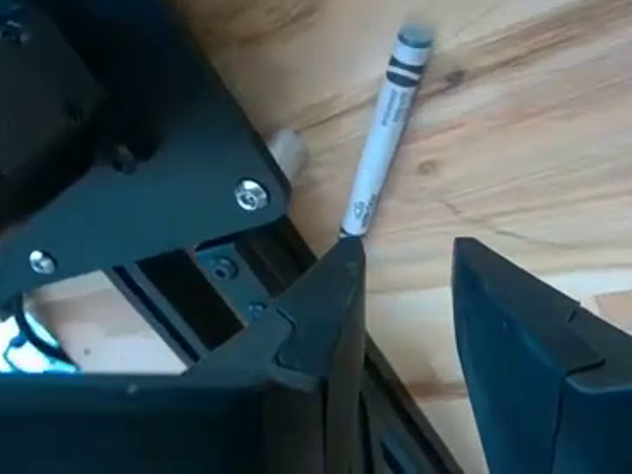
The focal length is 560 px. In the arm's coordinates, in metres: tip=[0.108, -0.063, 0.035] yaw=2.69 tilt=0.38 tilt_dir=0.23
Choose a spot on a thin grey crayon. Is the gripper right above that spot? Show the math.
Thin grey crayon: pixel (382, 129)
Spot straight below the gripper: (456, 138)
Error right in the picture ≈ -0.019 m
Error up in the picture ≈ 0.003 m
Picture right, in the arm's axes = (cos(yaw), sin(yaw)) = (cos(2.69), sin(2.69)) = (-0.900, 0.436)
Picture up, in the arm's axes = (-sin(yaw), cos(yaw)) = (-0.436, -0.900)
Move = error right · picture right + error up · picture up = -0.019 · (-0.900, 0.436) + 0.003 · (-0.436, -0.900) = (0.016, -0.011) m
New position = tip + move = (0.108, -0.063) + (0.016, -0.011) = (0.124, -0.074) m
Length of the move = √(0.016² + (-0.011)²) = 0.019 m
Lined up (within 0.02 m)? 0.019 < 0.02, so yes
